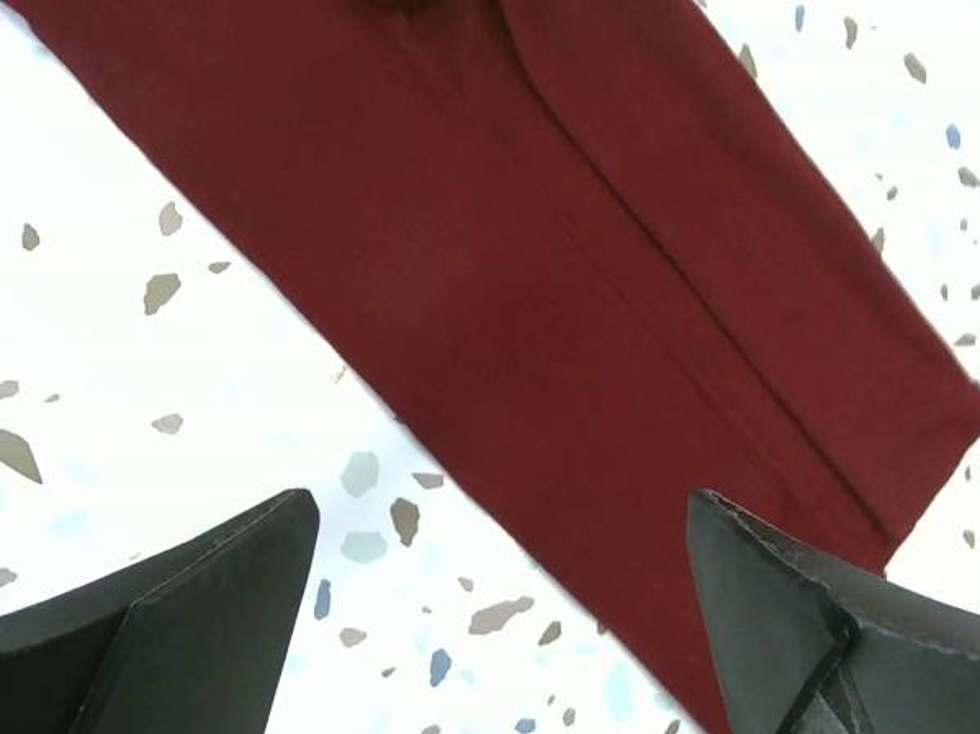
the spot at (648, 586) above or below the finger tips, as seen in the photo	Below
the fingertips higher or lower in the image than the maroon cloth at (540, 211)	Lower
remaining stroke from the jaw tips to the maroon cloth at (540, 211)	0.18 meters
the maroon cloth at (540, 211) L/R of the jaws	Right
